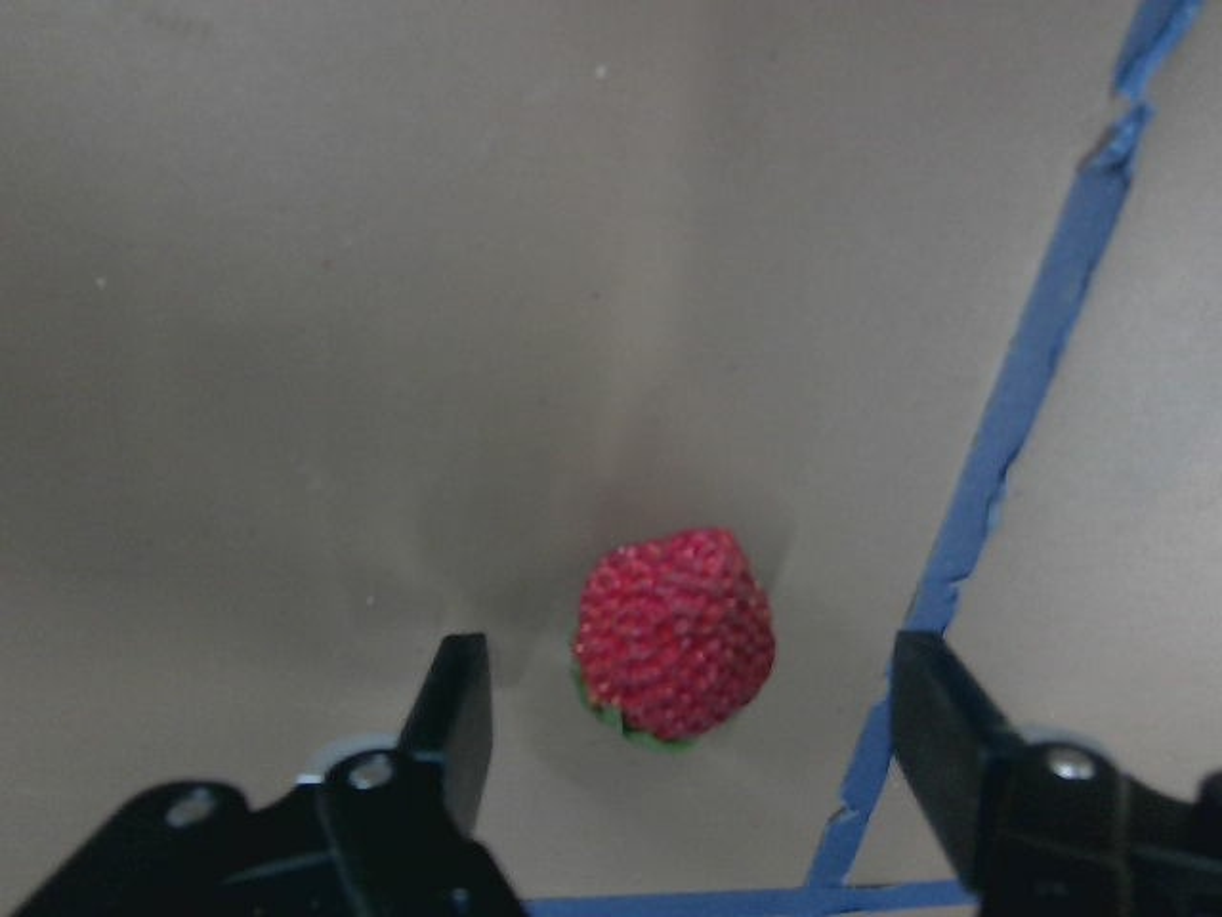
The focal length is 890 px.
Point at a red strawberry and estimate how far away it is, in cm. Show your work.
Pixel: (673, 648)
Edge pixels: (577, 662), (770, 614)
Size in the image = √((770 - 577)² + (662 - 614)²) = 199 px
True size ≈ 3.0 cm
Distance from the camera = focal length · true size / size in the image = 890 · 3.0 / 199 = 13.4 cm
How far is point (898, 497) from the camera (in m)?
0.15
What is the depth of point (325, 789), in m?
0.10
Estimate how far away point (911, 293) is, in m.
0.14
